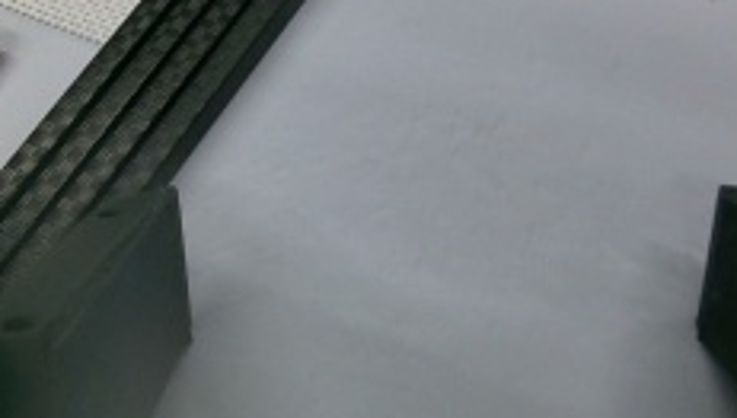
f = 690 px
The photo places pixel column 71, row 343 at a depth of 0.06 m.
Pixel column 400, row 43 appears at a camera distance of 0.13 m.
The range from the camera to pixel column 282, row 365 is 0.10 m.
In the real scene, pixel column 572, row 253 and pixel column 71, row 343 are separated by 0.07 m, point to point.
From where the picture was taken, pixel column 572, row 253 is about 0.11 m away.
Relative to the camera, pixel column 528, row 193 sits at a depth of 0.11 m.
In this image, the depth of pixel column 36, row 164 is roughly 0.11 m.
